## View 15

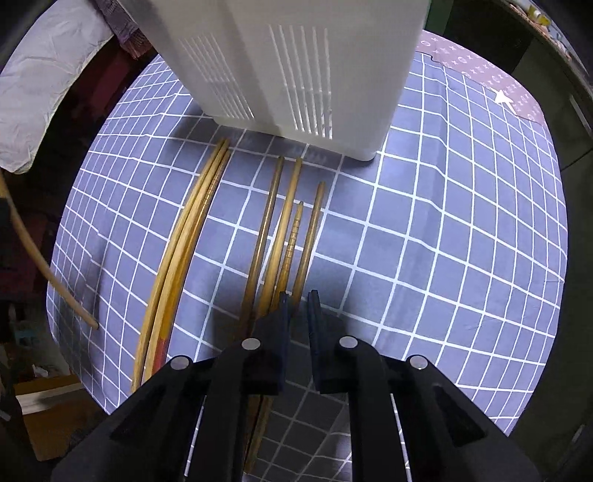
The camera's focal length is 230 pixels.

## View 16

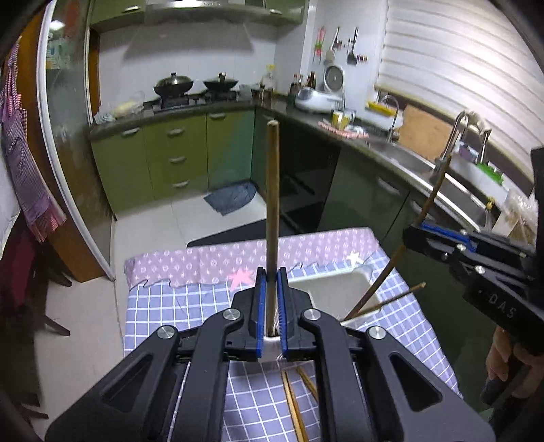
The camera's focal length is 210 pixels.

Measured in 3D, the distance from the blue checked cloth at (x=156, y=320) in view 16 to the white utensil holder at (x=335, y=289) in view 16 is 0.304 m.
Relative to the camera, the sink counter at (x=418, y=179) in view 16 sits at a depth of 0.688 m.
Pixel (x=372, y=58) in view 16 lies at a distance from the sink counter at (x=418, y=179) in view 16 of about 1.061 m.
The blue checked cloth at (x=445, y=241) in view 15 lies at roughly 0.126 m from the camera.
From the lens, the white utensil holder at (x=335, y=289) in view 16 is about 0.245 m away.
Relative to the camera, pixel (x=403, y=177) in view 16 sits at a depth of 0.695 m.
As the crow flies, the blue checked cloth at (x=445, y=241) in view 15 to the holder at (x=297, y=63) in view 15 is 0.134 m.
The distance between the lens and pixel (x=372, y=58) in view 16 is 1.016 m.
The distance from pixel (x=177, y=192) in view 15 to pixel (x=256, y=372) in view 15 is 0.147 m.
